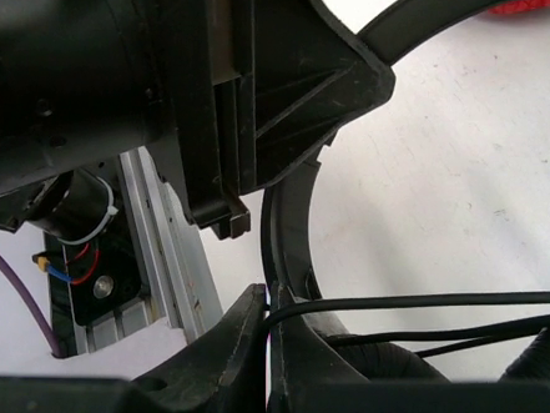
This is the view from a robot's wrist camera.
**Question:** Say which is nearer to the lens: the spot at pixel 125,105 or the spot at pixel 121,212.
**Answer:** the spot at pixel 125,105

**Question:** Say which is nearer to the lens: the spot at pixel 72,288 or the spot at pixel 62,160.
**Answer:** the spot at pixel 62,160

**Question:** Say which is nearer to the lens: the spot at pixel 336,127 or the spot at pixel 230,106.
**Answer:** the spot at pixel 230,106

**Question:** I'm wondering how far the spot at pixel 276,114 is from the spot at pixel 230,106. [mm] Roughly is fine.
**Answer:** 26 millimetres

**Question:** Camera-to-spot at pixel 276,114 range (mm)? Roughly is fine.
**Answer:** 155 millimetres

